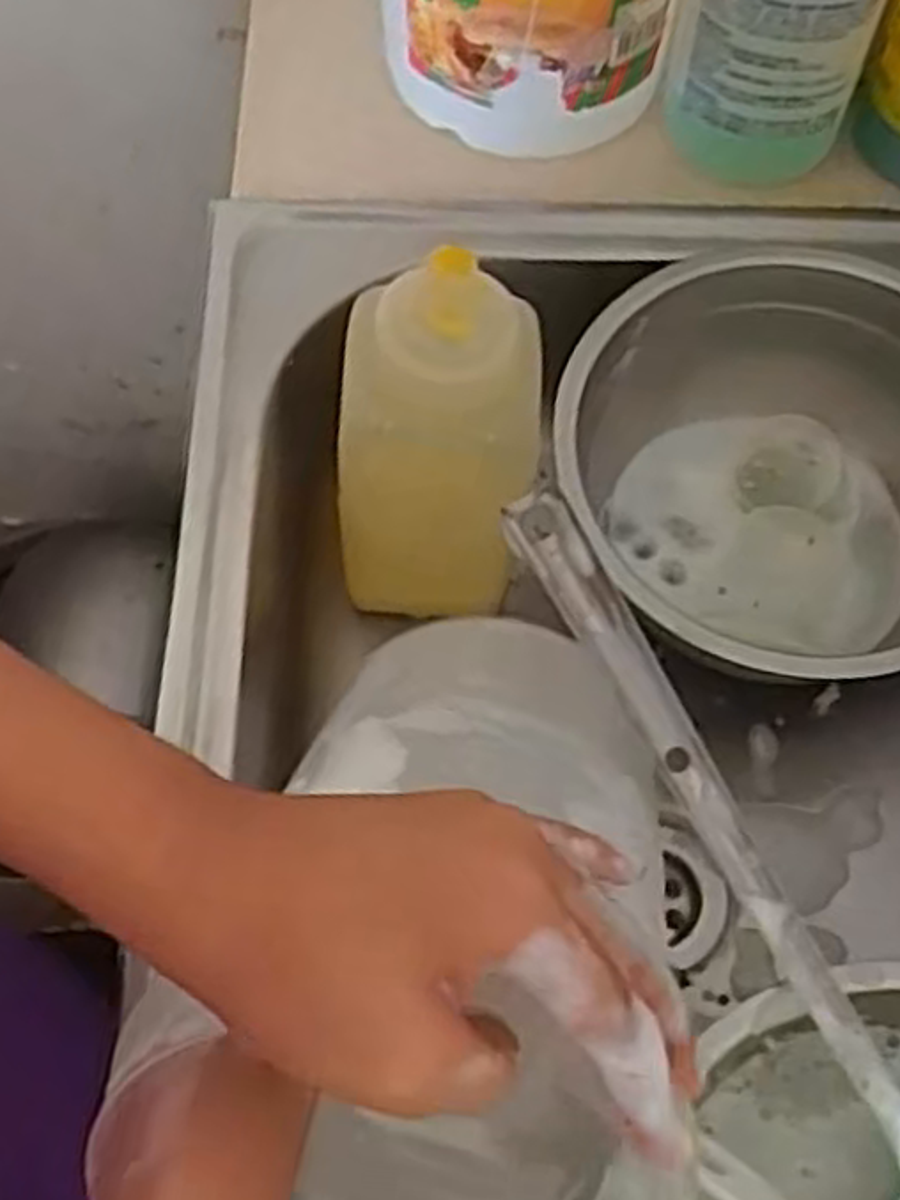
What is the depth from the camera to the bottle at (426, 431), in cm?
50.4
